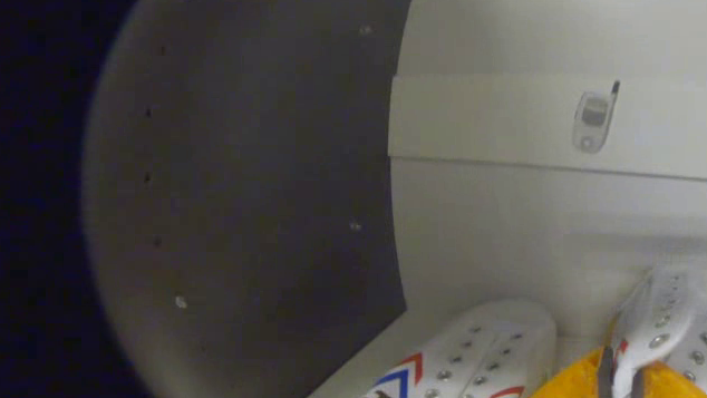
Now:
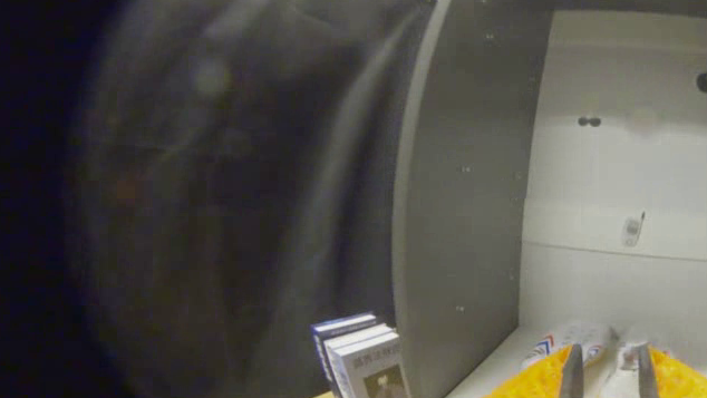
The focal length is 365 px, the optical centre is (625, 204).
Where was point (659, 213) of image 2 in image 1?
[649, 88]
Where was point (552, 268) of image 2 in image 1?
[447, 203]
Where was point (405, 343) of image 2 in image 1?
out of view
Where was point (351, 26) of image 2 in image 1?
out of view
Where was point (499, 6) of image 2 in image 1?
out of view
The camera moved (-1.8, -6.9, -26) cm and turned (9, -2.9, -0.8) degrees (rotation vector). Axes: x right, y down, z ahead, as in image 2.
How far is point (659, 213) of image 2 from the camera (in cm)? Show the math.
In image 1: (649, 88)
Lens distortion: too large to triangulate
Depth by eye ≈ 51.5 cm
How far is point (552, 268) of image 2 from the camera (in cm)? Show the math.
In image 1: (447, 203)
Lens distortion: too large to triangulate
Depth by eye ≈ 52.5 cm
